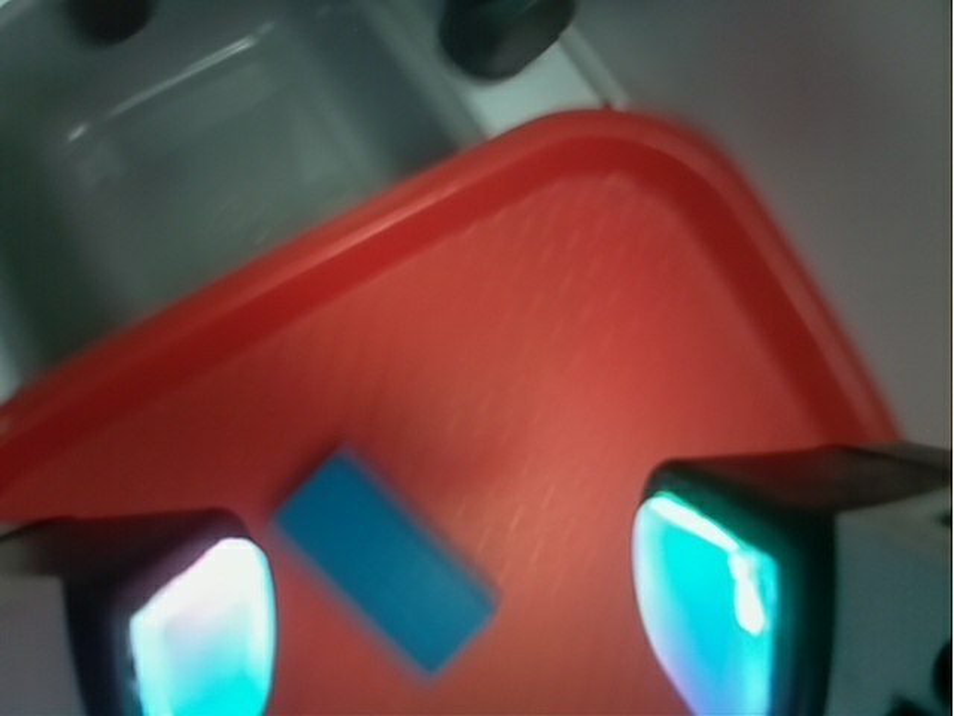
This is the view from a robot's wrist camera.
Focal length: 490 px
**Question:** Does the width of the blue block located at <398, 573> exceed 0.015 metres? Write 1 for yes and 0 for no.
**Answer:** 1

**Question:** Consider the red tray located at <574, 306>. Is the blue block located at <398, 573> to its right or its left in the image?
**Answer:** left

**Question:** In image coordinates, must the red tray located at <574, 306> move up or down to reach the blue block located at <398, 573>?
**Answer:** down

